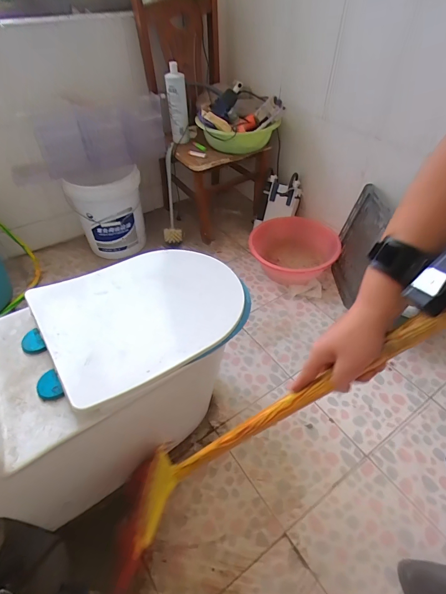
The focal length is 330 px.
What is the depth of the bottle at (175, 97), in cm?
134.7
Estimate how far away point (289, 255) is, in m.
1.397
